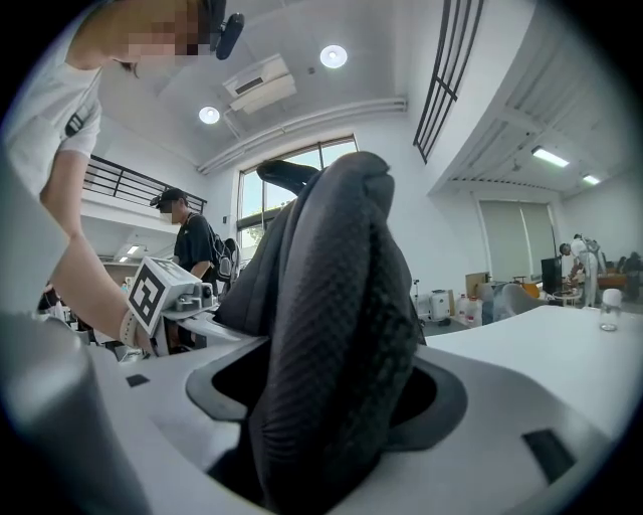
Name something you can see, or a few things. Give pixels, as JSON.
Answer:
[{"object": "person", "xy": [190, 241]}]

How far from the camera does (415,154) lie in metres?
2.584

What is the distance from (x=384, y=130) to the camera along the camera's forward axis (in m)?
2.791

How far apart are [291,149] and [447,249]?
444.2 cm

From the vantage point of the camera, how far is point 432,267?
2.445 metres

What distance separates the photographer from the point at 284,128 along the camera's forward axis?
3.053 m

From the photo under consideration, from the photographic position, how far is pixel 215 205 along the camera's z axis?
3883 millimetres

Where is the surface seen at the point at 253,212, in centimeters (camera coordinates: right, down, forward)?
(-186.5, -129.6, 387.2)

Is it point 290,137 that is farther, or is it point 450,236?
point 290,137

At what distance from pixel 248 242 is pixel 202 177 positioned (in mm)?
3078

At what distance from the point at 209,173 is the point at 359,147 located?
16.154ft

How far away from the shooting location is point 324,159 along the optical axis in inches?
134.19

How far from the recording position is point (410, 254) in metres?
2.582

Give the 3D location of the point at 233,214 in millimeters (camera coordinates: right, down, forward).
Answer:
(-2437, -1249, 3770)

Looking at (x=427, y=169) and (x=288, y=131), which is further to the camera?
(x=288, y=131)

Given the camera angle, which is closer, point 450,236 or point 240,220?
point 450,236

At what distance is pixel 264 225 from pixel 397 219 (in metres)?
3.081

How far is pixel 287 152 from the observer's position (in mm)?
3658
